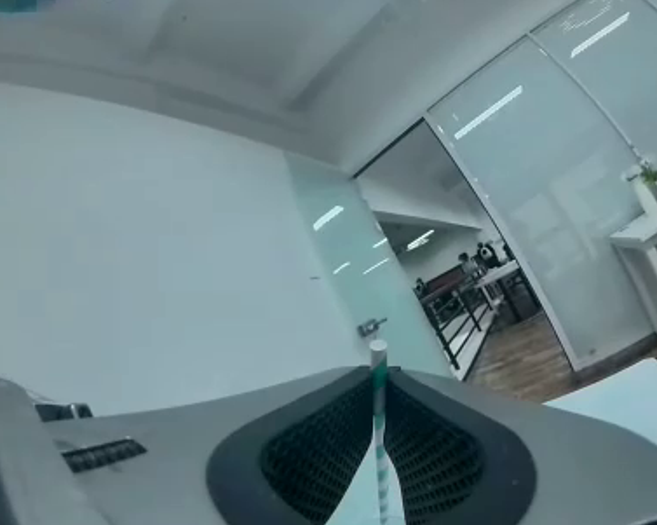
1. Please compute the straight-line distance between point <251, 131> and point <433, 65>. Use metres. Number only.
1.67
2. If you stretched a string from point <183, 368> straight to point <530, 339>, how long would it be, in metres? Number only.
3.04
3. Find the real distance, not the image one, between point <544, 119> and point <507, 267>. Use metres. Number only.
2.35
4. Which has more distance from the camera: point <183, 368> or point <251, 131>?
point <251, 131>
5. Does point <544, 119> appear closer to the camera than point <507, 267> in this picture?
yes
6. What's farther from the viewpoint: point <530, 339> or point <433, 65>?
point <530, 339>
